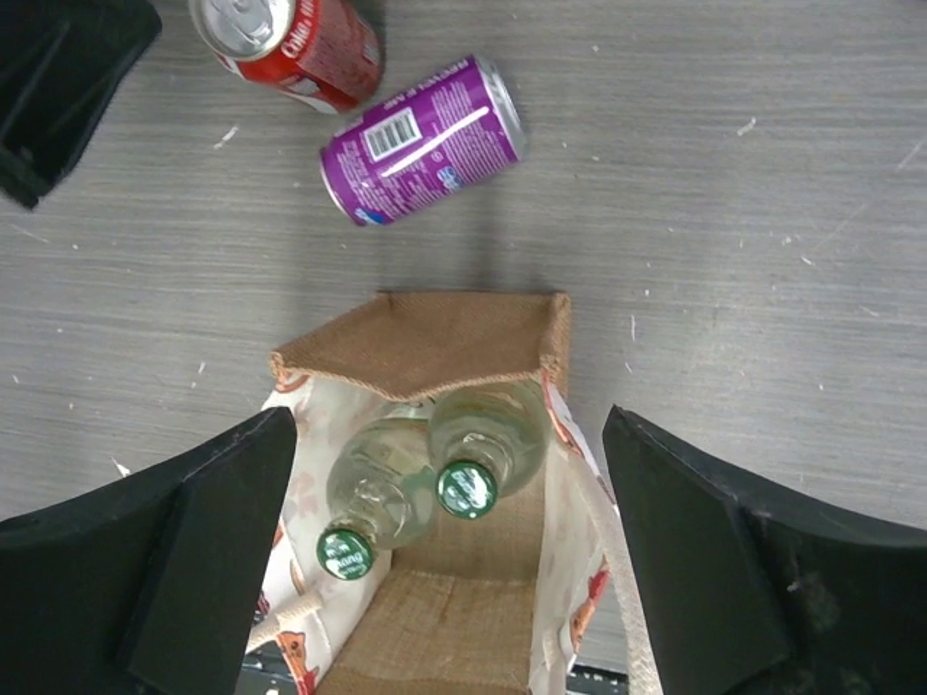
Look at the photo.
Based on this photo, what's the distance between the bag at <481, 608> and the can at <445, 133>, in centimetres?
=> 30.9 centimetres
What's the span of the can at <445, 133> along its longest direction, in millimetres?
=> 114 millimetres
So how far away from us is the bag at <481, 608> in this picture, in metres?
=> 0.392 metres
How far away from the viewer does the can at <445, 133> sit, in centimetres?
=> 30.8 centimetres
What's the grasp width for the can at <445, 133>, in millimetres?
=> 61 millimetres
